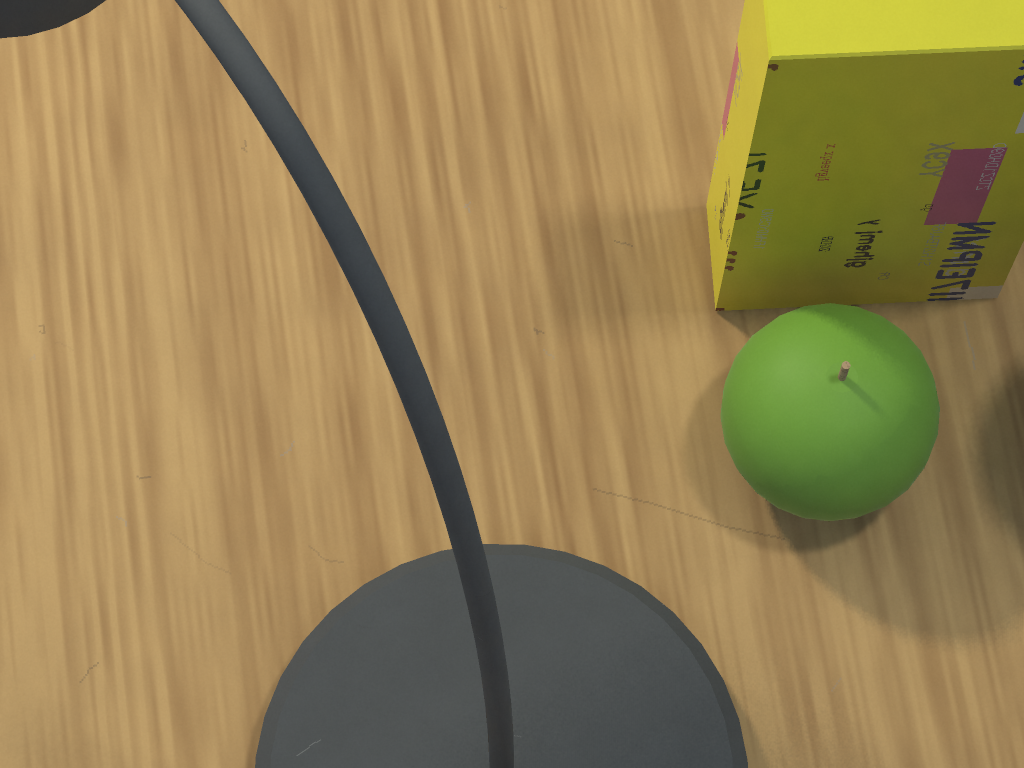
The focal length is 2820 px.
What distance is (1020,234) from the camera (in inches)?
33.98

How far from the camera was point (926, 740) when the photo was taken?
862 millimetres

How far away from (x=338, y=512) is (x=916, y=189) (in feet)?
0.679

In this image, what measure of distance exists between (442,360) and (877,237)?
0.146 metres

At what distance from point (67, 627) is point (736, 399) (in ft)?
0.715

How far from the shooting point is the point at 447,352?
0.904 metres

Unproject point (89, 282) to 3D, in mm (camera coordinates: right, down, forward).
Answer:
(-137, -33, 911)

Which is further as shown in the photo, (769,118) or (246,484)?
(246,484)

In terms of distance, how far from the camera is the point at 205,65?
3.079 ft

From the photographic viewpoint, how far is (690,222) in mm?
921

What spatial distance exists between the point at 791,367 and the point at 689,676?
0.322ft

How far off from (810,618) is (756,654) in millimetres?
21

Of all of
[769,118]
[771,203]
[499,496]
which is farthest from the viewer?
[499,496]

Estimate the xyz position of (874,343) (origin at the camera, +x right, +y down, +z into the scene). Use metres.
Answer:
(0.109, -0.012, 0.844)

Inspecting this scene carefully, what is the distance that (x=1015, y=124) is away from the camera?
0.788 metres

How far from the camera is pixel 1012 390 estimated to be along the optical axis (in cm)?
90.2

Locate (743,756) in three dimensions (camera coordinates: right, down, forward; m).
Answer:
(0.069, 0.112, 0.845)

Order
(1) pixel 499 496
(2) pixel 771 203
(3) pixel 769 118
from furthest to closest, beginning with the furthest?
(1) pixel 499 496
(2) pixel 771 203
(3) pixel 769 118

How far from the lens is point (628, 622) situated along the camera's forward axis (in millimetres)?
855

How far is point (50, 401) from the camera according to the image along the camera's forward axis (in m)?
0.897

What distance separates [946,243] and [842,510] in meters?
0.090

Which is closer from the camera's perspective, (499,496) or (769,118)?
(769,118)
